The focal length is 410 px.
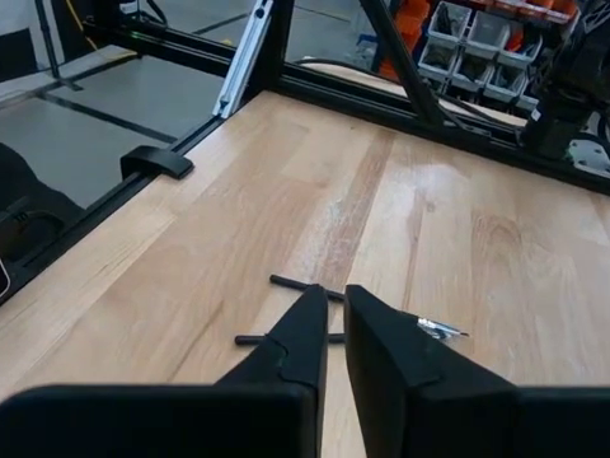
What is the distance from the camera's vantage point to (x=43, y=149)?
1.73 m

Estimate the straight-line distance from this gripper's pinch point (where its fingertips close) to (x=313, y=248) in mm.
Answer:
209

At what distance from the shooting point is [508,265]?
34.7cm

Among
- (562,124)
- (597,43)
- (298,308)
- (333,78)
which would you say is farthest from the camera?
(333,78)

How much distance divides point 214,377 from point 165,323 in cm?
4.6

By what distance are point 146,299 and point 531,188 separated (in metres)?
0.41

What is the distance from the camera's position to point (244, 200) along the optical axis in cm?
34.8

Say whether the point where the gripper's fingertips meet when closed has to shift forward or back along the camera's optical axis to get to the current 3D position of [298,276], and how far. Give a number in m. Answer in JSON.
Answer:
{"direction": "forward", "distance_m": 0.183}

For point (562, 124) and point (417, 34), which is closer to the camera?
point (562, 124)

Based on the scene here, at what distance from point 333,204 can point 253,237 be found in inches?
3.49

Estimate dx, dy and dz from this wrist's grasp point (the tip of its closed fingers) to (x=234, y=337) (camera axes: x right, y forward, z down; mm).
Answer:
(-49, 134, 46)

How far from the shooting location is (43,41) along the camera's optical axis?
2095mm

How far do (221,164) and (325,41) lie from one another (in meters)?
3.00

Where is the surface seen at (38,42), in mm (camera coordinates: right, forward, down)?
(-1393, 2074, -972)

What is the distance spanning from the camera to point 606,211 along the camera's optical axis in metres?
0.45

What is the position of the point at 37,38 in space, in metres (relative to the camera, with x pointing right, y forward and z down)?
(-1.392, 2.063, -0.987)

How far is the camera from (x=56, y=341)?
219mm

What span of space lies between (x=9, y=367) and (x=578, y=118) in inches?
21.88

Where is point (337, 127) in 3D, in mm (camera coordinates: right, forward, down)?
(38, 487, -120)

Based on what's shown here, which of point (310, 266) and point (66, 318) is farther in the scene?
point (310, 266)

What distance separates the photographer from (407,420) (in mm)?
60

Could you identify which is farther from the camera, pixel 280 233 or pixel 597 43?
pixel 597 43

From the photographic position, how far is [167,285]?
26.3 centimetres

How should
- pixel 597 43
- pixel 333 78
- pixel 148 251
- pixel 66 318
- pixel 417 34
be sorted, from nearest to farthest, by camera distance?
pixel 66 318, pixel 148 251, pixel 597 43, pixel 333 78, pixel 417 34

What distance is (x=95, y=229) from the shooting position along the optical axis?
28.8 cm

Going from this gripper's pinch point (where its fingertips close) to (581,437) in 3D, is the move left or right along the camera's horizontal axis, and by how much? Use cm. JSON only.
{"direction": "right", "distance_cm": 1.6}

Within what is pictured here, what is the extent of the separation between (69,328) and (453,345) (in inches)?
9.31
